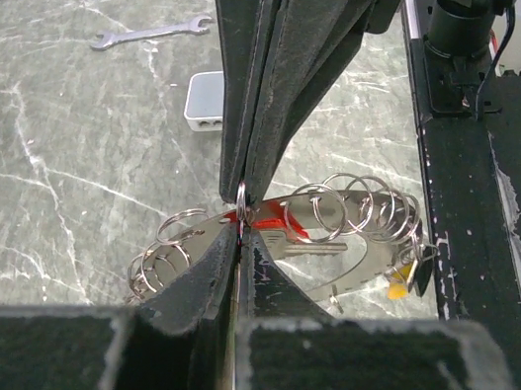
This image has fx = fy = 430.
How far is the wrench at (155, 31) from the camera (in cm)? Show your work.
Actual size ≈ 16.5 cm
Edge pixels: (91, 42), (206, 23)
Size in pixels = √((206 − 91)² + (42 − 23)²) = 117 px
Depth = focal length × actual size ÷ size in pixels = 430 × 16.5 ÷ 117 = 60.6 cm
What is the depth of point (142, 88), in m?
0.535
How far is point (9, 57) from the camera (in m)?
0.610
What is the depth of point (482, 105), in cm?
38.8
